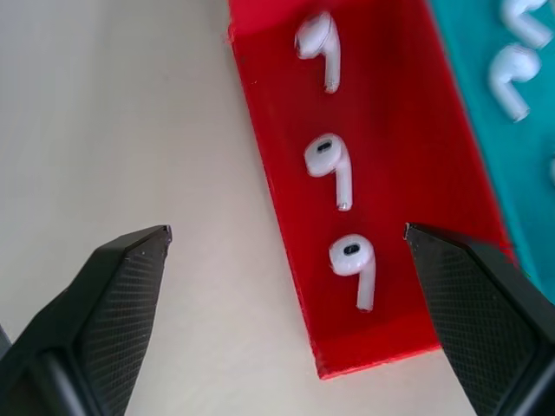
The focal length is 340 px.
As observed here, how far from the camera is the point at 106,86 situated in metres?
0.18

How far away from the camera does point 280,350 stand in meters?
0.15

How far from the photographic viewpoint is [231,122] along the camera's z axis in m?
0.17

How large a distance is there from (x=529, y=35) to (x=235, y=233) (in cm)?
16.9

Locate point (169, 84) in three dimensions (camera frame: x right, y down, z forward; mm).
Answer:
(-53, -63, 176)

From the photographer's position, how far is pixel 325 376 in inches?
5.26

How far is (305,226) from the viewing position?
16.0 centimetres

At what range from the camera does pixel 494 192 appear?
0.423 ft

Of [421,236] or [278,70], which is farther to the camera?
[278,70]

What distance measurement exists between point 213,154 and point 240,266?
57 millimetres

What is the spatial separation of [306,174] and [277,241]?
35 mm

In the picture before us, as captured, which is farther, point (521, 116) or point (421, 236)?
point (521, 116)

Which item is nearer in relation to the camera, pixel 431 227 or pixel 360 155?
pixel 431 227

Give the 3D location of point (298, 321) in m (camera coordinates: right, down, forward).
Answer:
(0.012, 0.052, 0.153)

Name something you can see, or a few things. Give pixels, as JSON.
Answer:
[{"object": "red tray", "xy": [408, 156]}]

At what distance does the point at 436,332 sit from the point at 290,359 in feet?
0.27

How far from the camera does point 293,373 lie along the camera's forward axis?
0.490 feet

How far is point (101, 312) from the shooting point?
0.06 meters
